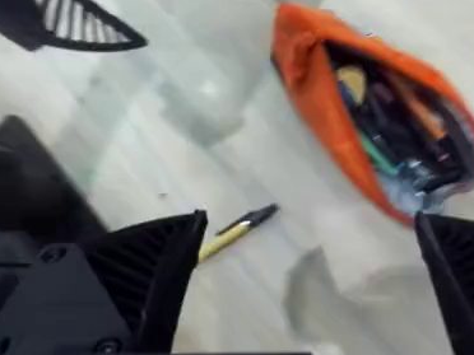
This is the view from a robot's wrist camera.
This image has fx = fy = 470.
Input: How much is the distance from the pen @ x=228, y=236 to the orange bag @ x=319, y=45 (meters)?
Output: Around 0.200 m, point to point.
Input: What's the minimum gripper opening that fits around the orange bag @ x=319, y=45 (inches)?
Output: That'd be about 4.0 in.
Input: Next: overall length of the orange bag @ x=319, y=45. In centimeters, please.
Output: Estimated 19.9 cm.
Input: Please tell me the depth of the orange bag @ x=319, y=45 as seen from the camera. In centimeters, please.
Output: Roughly 36.9 cm.
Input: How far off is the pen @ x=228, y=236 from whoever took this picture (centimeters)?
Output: It's 45.1 cm away.
